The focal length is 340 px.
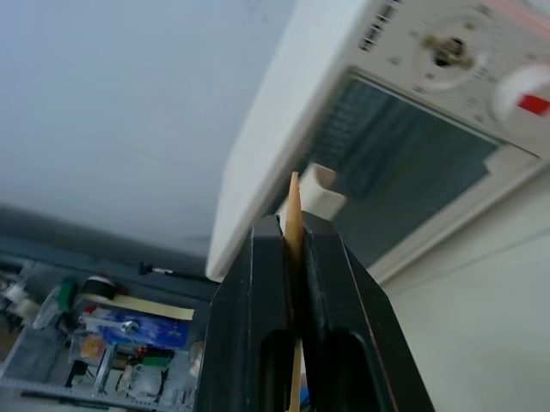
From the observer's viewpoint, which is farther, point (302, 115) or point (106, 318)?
point (106, 318)

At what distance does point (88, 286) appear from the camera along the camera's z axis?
1.020 m

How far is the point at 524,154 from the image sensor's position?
0.804ft

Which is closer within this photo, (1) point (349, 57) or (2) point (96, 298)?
(1) point (349, 57)

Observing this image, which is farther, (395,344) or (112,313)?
(112,313)

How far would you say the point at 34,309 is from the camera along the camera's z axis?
1.088 meters

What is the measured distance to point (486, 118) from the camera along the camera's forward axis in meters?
0.228

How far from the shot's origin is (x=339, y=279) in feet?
0.216

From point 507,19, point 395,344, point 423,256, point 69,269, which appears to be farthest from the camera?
point 69,269

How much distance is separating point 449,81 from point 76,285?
3.895 ft

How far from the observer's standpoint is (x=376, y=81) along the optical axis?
22.0 cm

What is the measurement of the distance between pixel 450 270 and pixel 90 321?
3.959 feet

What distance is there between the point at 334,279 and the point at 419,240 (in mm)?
292

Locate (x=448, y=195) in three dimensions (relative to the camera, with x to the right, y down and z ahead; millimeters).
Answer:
(152, -9, 289)

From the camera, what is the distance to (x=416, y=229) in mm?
321

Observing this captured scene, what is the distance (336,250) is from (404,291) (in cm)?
35.3

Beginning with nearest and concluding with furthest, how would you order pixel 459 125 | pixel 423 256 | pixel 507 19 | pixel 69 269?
1. pixel 507 19
2. pixel 459 125
3. pixel 423 256
4. pixel 69 269

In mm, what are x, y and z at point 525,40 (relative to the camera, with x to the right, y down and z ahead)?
(145, -94, 192)

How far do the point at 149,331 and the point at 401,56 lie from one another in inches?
49.54

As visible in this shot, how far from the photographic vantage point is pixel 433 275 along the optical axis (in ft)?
1.140

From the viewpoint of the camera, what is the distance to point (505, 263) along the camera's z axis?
0.276 metres

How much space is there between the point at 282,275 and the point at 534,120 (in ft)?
0.776

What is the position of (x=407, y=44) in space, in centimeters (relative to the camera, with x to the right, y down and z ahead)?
(8.1, -9.6, 20.0)
